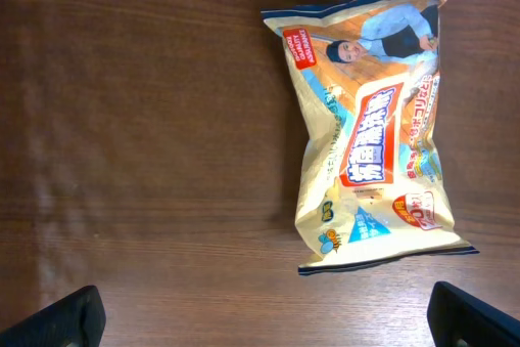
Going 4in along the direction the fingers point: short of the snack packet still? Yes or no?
yes
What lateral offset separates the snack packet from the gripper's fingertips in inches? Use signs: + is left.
-2.5
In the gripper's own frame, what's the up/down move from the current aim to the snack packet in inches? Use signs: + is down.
-2.3
